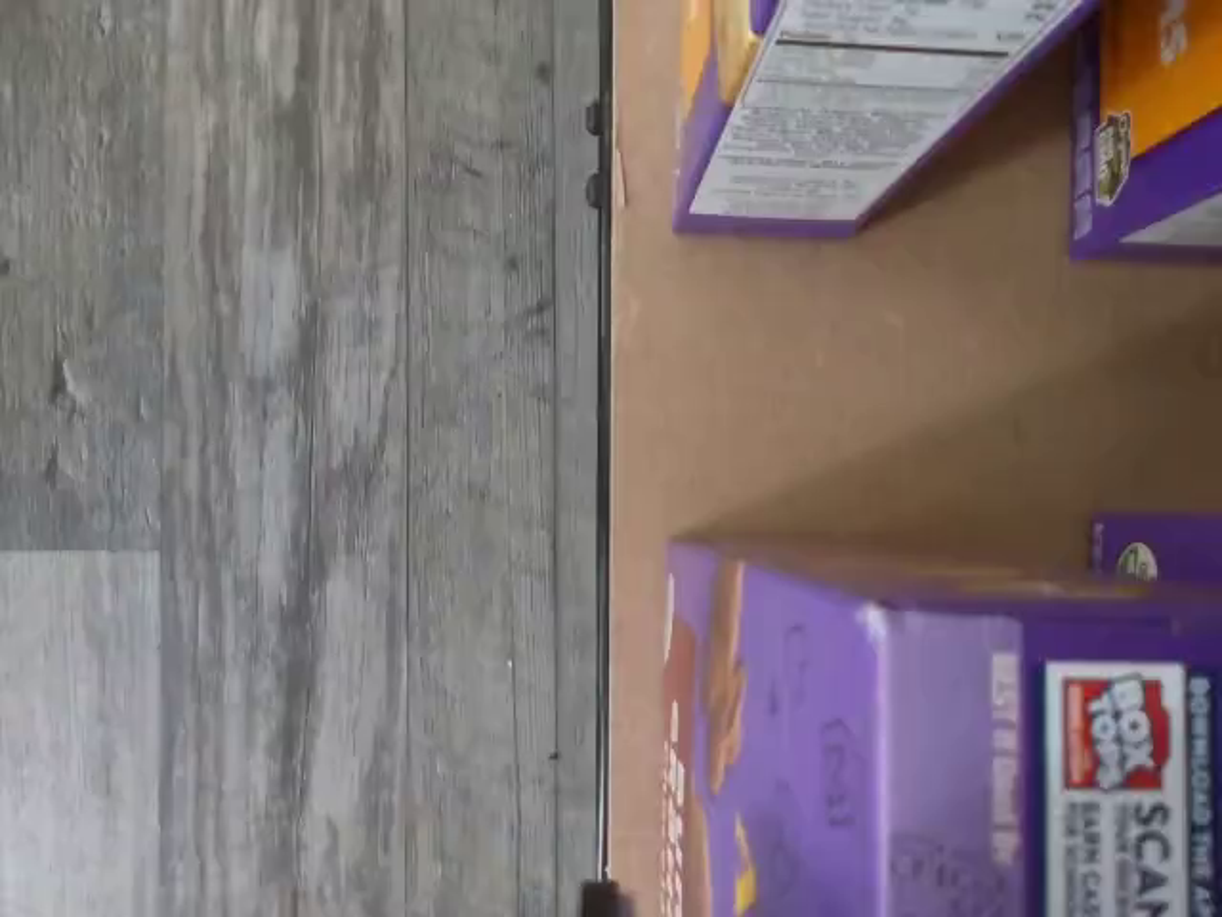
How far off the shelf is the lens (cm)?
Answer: ~30.2 cm
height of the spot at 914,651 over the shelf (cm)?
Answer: ~20.1 cm
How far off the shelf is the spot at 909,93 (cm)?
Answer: ~10.8 cm
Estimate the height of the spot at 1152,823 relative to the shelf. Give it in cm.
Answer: ~20.2 cm
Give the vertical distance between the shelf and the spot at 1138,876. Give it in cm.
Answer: ~20.2 cm
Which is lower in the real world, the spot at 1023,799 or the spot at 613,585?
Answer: the spot at 613,585
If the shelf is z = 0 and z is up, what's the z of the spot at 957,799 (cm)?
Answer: ~20.2 cm
